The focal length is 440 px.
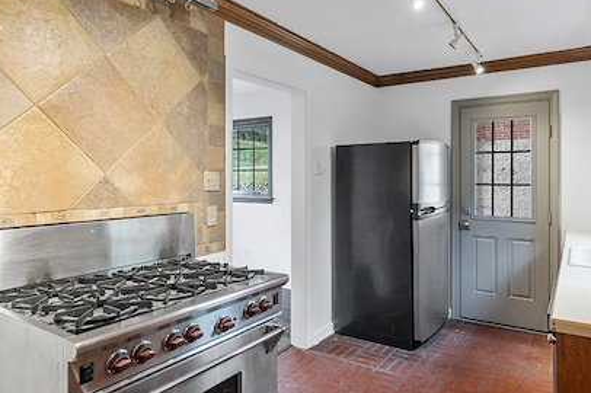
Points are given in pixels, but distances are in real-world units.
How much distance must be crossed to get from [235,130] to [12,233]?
3924 millimetres

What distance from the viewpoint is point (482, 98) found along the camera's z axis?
3.85 meters

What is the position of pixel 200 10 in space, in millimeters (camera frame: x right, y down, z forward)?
(-532, -1061, 2503)

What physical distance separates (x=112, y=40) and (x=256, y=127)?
3358 mm

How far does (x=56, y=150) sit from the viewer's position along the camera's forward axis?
1.93m

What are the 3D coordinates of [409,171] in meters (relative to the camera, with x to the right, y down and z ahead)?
(0.90, -0.20, 3.32)

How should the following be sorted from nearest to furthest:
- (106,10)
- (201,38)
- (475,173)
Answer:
(106,10) → (201,38) → (475,173)

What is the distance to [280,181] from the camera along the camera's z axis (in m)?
5.29

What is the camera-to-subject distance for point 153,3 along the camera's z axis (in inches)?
89.3

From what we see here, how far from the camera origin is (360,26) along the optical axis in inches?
117

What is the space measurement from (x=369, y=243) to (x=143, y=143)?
2.05 meters

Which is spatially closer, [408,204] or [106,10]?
[106,10]

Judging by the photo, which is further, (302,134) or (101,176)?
(302,134)

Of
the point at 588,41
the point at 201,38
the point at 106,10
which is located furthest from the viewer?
the point at 588,41

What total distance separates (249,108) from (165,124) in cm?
323

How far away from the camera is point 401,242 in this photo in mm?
3426

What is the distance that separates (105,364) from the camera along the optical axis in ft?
4.68

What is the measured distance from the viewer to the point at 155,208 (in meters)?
2.31

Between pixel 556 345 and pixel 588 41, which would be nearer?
pixel 556 345

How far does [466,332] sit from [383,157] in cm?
174

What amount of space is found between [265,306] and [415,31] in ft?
7.21

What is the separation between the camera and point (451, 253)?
4.10 meters

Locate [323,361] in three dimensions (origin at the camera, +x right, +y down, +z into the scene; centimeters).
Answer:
(23, 123, 329)
